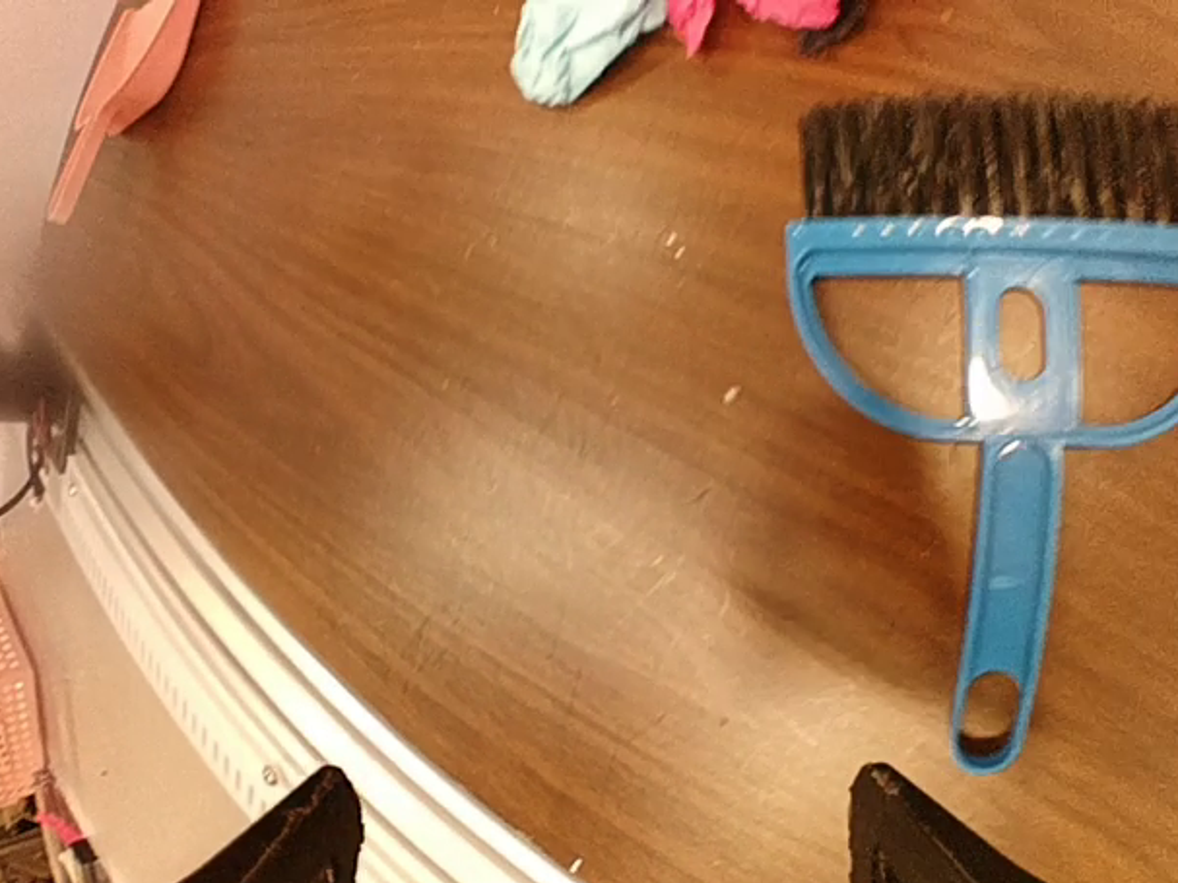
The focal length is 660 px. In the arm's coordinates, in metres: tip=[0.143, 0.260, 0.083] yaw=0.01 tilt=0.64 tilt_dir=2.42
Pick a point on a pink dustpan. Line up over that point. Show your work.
Pink dustpan: pixel (142, 59)
Spot straight below the gripper: (747, 675)
Gap right in the picture ~ -0.322 m
Gap up in the picture ~ 0.298 m
Picture right, in the arm's axes = (cos(yaw), sin(yaw)) = (cos(0.01), sin(0.01)) = (1.000, 0.010)
Picture up, in the arm's axes = (-sin(yaw), cos(yaw)) = (-0.010, 1.000)
Move = gap right * picture right + gap up * picture up = -0.322 * (1.000, 0.010) + 0.298 * (-0.010, 1.000) = (-0.325, 0.295) m
Target = tip + move = (0.143, 0.260) + (-0.325, 0.295) = (-0.182, 0.555) m
Length of the move = sqrt((-0.325)**2 + 0.295**2) = 0.439 m
Lined up before moving (within 0.02 m)? 0.439 >= 0.02, so no
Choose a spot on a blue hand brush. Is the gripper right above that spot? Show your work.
Blue hand brush: pixel (1043, 195)
Spot straight below the gripper: (747, 675)
Gap right in the picture ~ 0.077 m
Gap up in the picture ~ 0.113 m
Picture right, in the arm's axes = (cos(yaw), sin(yaw)) = (cos(0.01), sin(0.01)) = (1.000, 0.010)
Picture up, in the arm's axes = (-sin(yaw), cos(yaw)) = (-0.010, 1.000)
Move = gap right * picture right + gap up * picture up = 0.077 * (1.000, 0.010) + 0.113 * (-0.010, 1.000) = (0.076, 0.114) m
Target = tip + move = (0.143, 0.260) + (0.076, 0.114) = (0.219, 0.374) m
Length of the move = sqrt(0.076**2 + 0.114**2) = 0.137 m
Lined up (within 0.02 m)? 0.137 >= 0.02, so no
